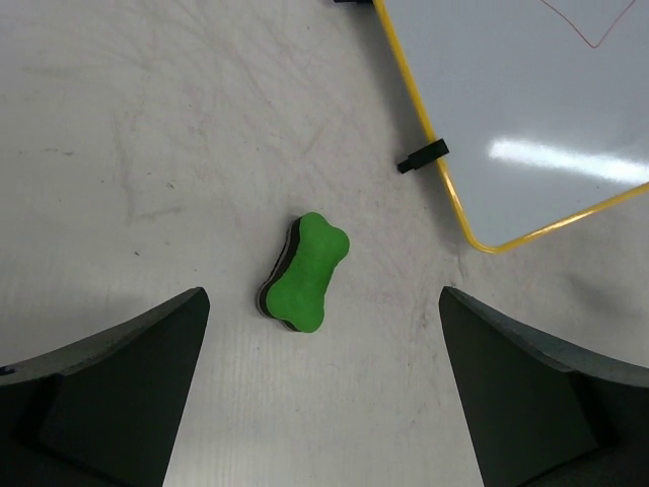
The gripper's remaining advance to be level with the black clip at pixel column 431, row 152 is seventeen centimetres.
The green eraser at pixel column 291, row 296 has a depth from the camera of twenty-three centimetres.
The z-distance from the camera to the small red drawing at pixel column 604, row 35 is thirty-one centimetres.
